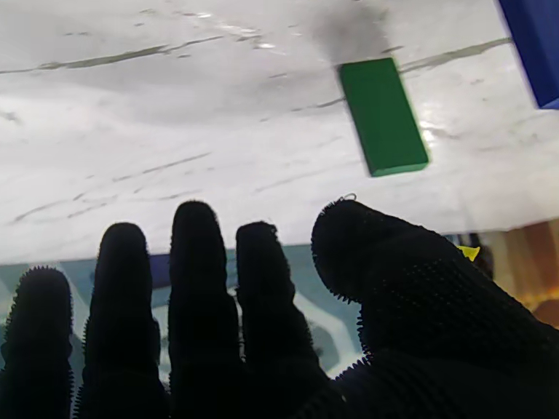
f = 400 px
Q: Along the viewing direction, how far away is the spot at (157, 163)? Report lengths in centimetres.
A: about 19.9 cm
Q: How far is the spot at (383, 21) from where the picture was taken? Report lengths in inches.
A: about 5.3 in
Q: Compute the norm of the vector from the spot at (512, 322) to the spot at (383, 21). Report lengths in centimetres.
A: about 10.5 cm
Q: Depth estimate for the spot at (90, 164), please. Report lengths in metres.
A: about 0.184 m
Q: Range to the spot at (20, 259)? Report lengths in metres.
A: about 0.335 m
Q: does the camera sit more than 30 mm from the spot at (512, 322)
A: yep
